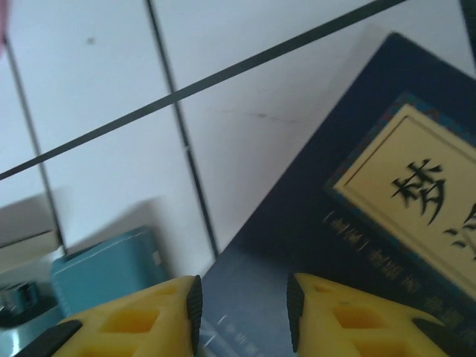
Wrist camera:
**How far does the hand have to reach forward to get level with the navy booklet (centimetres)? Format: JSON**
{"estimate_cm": 0.6}

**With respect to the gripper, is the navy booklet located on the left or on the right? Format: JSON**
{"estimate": "right"}

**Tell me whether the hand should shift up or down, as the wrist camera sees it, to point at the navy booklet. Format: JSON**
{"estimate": "up"}

